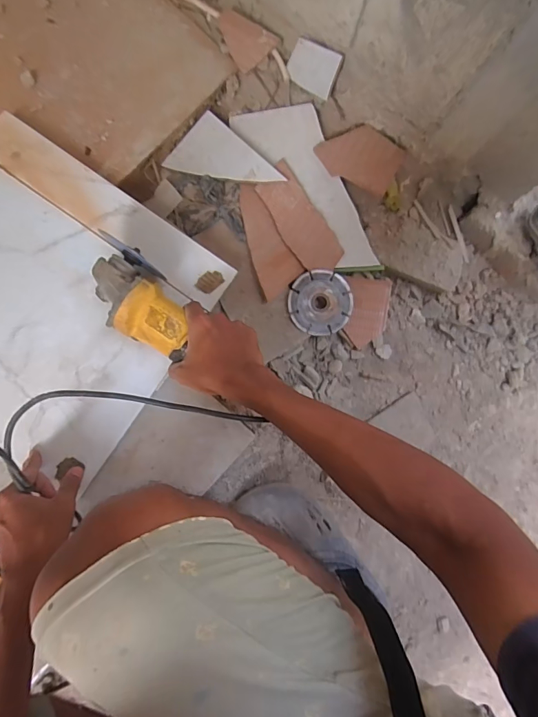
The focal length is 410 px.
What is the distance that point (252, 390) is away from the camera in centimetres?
43.8

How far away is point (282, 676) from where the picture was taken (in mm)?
255

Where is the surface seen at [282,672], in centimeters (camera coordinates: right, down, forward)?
(0.8, 19.5, 25.6)

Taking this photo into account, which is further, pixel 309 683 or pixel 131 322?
pixel 131 322

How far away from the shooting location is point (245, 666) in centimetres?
24.6

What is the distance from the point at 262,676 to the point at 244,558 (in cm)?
6.6

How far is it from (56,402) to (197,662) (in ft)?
1.423

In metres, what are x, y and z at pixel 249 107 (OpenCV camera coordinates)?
(-0.031, -0.408, 0.671)

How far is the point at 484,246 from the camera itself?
625mm

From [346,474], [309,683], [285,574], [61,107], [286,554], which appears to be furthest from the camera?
[61,107]

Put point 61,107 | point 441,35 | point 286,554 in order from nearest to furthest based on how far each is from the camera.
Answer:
point 286,554 → point 441,35 → point 61,107

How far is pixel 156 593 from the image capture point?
23.2cm

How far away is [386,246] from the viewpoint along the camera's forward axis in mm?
628

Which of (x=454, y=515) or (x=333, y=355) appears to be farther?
(x=333, y=355)

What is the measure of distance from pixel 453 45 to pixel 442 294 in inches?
12.58

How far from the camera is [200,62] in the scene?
0.642m

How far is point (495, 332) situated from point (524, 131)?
0.289 meters

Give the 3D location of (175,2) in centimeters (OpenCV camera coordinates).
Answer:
(-14.8, -56.3, 65.1)

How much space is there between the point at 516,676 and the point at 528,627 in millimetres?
26

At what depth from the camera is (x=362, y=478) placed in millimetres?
372

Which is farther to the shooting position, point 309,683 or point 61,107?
point 61,107

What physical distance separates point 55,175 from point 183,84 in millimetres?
244

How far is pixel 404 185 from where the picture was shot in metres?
0.633
